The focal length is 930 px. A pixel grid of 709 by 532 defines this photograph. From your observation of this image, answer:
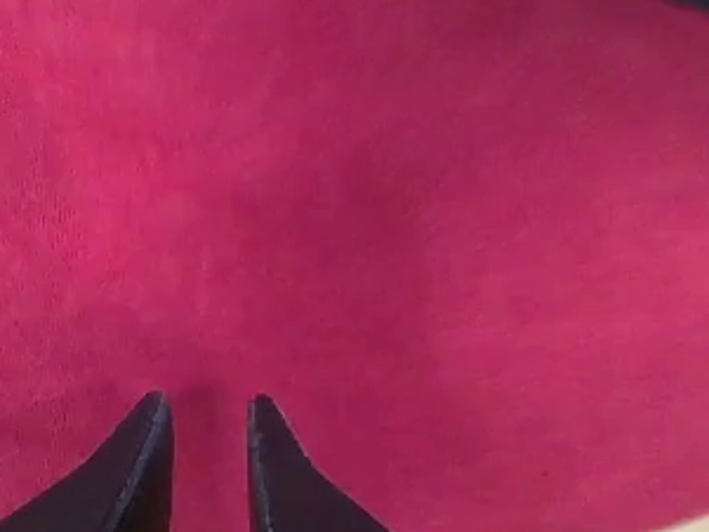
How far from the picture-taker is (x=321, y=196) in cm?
16.1

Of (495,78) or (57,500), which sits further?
(495,78)

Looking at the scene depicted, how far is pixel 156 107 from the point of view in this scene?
0.497 feet

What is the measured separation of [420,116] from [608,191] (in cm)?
3.8

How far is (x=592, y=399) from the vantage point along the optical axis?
0.614 ft

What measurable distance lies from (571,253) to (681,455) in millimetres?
56

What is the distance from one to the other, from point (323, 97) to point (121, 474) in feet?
0.256

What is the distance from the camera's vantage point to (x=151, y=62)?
0.149 meters

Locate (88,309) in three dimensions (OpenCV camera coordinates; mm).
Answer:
(-46, 7, 154)

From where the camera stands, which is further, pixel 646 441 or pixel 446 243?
pixel 646 441

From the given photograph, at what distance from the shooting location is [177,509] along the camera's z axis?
16.8cm

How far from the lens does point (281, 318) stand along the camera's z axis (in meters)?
0.164

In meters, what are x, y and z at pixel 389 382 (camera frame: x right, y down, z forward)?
(0.006, 0.022, 0.172)

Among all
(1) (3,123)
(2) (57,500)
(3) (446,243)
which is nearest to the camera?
(2) (57,500)

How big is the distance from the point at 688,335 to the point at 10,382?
5.11 inches

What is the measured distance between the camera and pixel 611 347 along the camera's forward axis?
0.606 feet

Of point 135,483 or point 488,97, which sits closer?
point 135,483

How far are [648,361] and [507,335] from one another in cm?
3.2

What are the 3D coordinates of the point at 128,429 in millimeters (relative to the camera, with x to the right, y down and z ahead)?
(-31, 23, 124)

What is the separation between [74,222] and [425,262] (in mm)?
62

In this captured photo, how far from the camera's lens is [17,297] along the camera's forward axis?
15.0cm

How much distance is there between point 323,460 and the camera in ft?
0.564

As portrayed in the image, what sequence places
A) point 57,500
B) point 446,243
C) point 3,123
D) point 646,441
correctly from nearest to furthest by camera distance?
point 57,500 < point 3,123 < point 446,243 < point 646,441
